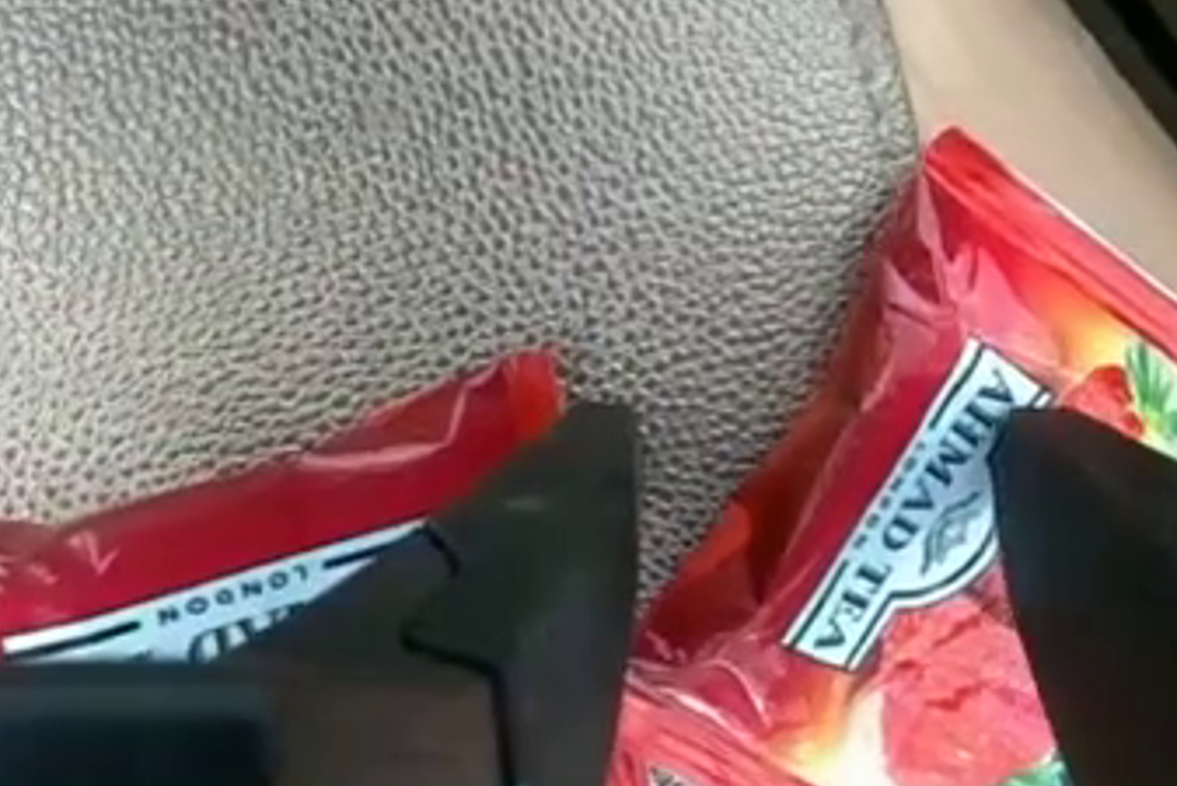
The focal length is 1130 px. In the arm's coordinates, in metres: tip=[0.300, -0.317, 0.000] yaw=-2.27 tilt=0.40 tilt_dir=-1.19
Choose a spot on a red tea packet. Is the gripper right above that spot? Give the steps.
Red tea packet: pixel (836, 703)
Where the gripper would land: (818, 428)
Error right in the image ≈ 0.001 m
Error up in the image ≈ -0.026 m
Image right, in the arm's axes = (cos(yaw), sin(yaw)) = (cos(-2.27), sin(-2.27)) = (-0.644, -0.765)
Image up, in the arm's axes = (-sin(yaw), cos(yaw)) = (0.765, -0.644)
Move = error right * image right + error up * image up = 0.001 * (-0.644, -0.765) + (-0.026) * (0.765, -0.644) = (-0.021, 0.016) m
New position = tip + move = (0.300, -0.317) + (-0.021, 0.016) = (0.279, -0.301) m
Length of the move = sqrt((-0.021)^2 + 0.016^2) = 0.026 m
Lined up (within 0.02 m)? 0.026 >= 0.02, so no
